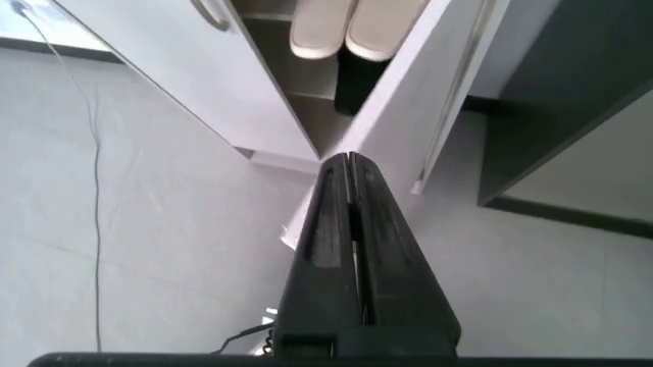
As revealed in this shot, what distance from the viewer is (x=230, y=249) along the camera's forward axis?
1.132 metres

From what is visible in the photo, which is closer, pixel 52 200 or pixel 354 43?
pixel 354 43

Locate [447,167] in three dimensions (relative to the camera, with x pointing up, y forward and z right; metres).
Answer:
(0.039, 1.009, 0.379)

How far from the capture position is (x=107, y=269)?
122.9 centimetres

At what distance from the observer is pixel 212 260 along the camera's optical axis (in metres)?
1.140

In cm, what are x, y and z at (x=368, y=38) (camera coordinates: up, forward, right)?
(19.6, 45.8, 6.4)

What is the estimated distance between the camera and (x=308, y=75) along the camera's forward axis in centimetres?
74.8

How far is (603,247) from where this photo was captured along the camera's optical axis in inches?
35.46

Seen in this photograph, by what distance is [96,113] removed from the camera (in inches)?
53.63

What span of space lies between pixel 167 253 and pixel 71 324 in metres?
0.474

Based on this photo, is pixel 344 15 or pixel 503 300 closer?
pixel 344 15

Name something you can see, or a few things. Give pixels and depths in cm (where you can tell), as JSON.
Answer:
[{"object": "pale floor", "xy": [152, 266], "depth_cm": 118.9}, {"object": "cable", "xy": [97, 184]}]

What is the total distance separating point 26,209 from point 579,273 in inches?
78.42

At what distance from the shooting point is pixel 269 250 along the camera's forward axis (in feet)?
3.607

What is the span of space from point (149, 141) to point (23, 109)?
694mm

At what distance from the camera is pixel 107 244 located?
4.089ft

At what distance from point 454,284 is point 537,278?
0.226 metres

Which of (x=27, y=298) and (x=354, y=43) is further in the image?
(x=27, y=298)
